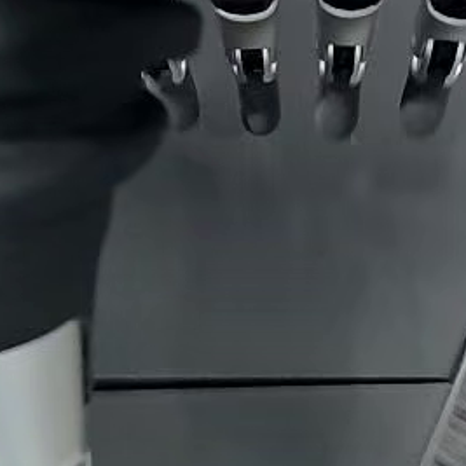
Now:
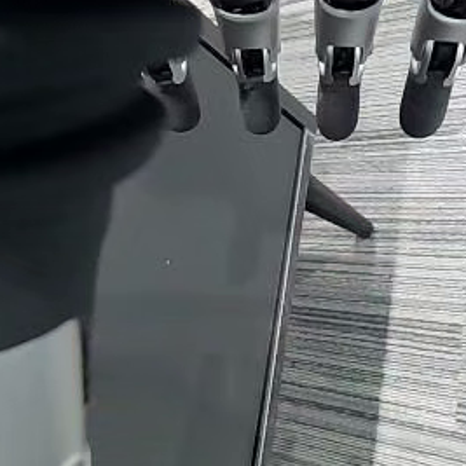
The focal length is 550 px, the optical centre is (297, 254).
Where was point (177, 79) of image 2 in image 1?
on the gripper
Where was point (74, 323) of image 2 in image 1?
on the gripper
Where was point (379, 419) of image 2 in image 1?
out of view
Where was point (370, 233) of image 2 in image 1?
out of view
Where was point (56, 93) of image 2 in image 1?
on the gripper
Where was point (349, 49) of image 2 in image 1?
on the gripper
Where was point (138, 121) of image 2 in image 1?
on the gripper
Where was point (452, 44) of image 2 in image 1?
on the gripper
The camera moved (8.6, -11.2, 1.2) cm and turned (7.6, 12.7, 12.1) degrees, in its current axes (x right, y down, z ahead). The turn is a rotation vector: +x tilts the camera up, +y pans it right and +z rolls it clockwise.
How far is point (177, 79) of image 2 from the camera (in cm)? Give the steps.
Match in image 1: it moves with the camera, so can't triangulate
Depth ≈ 12.1 cm
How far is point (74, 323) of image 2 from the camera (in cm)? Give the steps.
Match in image 1: it moves with the camera, so can't triangulate
Depth ≈ 7.8 cm
